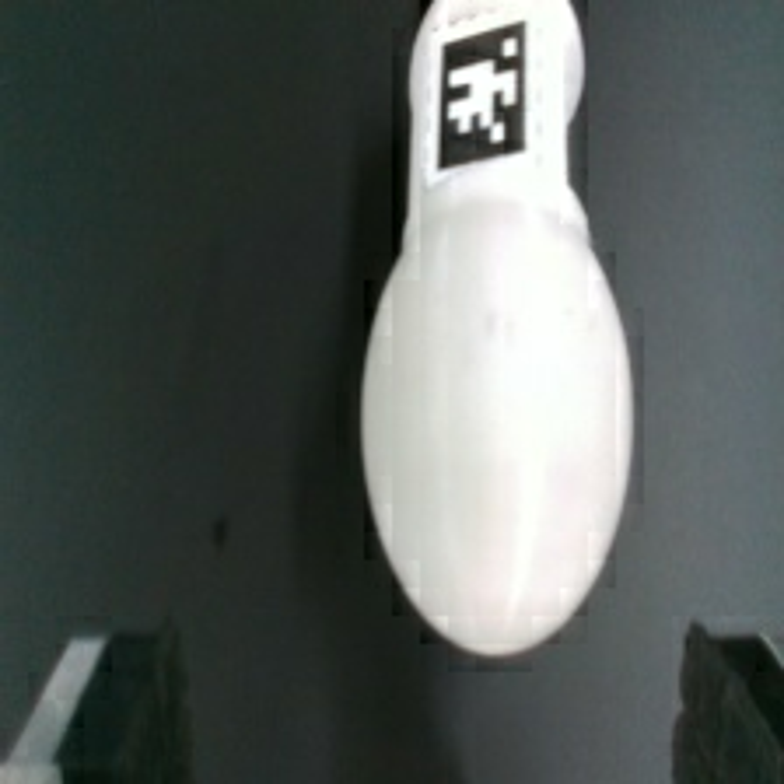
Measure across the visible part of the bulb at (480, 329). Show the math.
Real size: about 5.3 cm
Opposite edges: (372, 329), (621, 329)
Size in pixels = 621 - 372 = 249 px
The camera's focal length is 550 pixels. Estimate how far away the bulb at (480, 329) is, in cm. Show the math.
Distance from the camera = focal length * real size / size in pixels = 550 * 5.3 / 249 = 11.7 cm
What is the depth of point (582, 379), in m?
0.109
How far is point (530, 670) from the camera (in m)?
0.151
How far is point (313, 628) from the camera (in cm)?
15.2
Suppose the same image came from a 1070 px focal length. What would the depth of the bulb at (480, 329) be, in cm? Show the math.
Distance from the camera = focal length * real size / size in pixels = 1070 * 5.3 / 249 = 22.8 cm
